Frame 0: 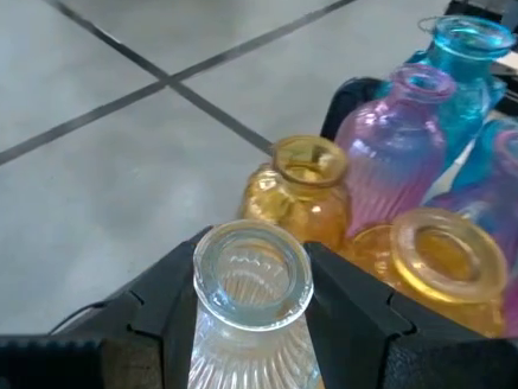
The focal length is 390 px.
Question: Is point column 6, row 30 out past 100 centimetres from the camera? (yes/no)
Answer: Yes

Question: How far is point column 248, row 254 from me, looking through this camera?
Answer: 10.3 centimetres

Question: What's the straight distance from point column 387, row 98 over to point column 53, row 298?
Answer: 121.0 centimetres

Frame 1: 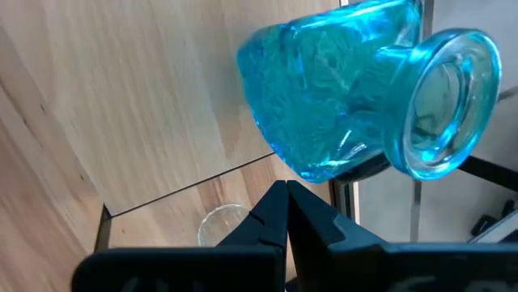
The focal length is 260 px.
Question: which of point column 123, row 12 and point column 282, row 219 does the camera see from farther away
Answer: Point column 123, row 12

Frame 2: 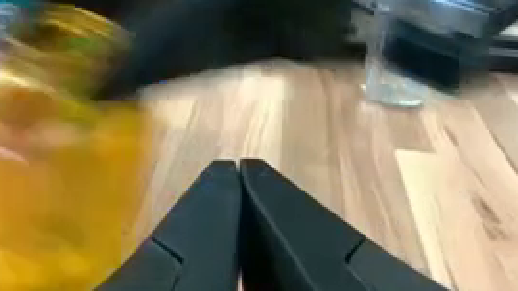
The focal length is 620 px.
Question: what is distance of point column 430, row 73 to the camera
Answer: 19.1 centimetres

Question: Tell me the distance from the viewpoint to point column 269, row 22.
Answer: 19.0 centimetres

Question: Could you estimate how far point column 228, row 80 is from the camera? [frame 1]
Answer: 17.9 centimetres

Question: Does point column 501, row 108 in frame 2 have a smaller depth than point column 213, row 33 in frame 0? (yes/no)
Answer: Yes

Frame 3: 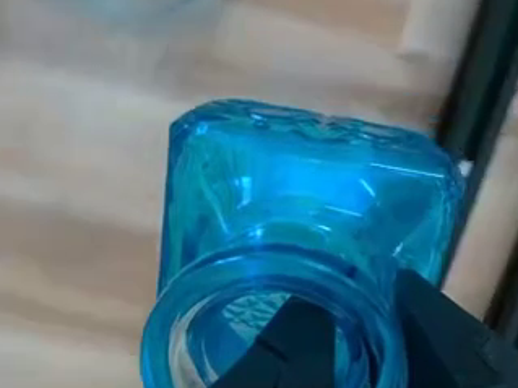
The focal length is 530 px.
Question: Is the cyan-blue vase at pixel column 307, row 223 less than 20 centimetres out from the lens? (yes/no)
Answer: Yes

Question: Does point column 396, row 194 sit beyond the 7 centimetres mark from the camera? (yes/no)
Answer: Yes

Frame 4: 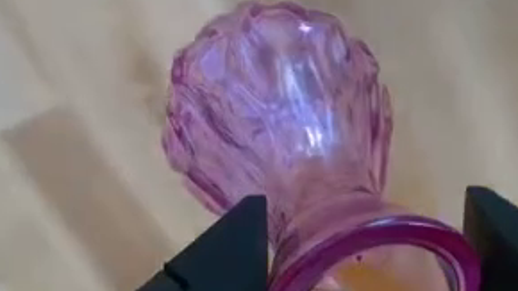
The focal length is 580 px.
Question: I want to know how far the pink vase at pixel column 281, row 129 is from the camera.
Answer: 12.7 centimetres

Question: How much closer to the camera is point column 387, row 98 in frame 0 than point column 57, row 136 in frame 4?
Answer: 8.4 centimetres

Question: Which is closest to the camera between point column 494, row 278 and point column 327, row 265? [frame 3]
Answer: Point column 327, row 265

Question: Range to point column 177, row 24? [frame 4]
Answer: 27.9 centimetres

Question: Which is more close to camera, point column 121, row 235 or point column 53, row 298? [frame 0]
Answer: Point column 53, row 298

